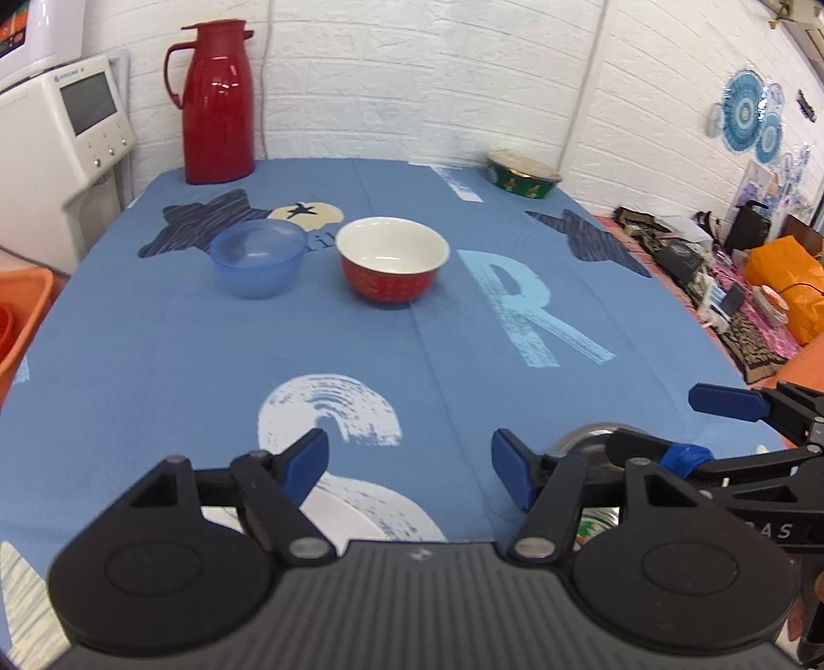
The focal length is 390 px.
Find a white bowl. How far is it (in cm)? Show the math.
Location: (387, 245)
Edge pixels: (336, 240), (449, 251)
Apparent size = √((449 - 336)² + (251 - 240)²) = 114 px
Actual size ≈ 10.8 cm
Distance = focal length × actual size / apparent size = 390 × 10.8 / 114 = 36.9 cm
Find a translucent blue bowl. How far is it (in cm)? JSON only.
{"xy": [258, 256], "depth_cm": 38.9}
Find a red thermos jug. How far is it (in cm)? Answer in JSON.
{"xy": [219, 94], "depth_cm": 45.6}
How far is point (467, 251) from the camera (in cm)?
47.6
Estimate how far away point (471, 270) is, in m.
0.44
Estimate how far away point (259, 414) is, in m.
0.26
